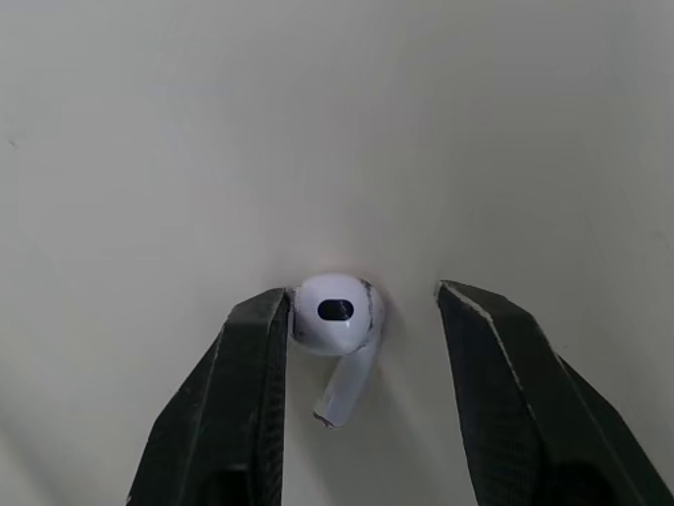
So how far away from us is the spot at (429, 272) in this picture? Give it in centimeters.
10.4

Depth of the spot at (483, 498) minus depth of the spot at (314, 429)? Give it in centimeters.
-3.0

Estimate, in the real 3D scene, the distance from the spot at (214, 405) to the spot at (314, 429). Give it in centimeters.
4.7

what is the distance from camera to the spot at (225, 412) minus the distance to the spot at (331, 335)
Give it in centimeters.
-3.0

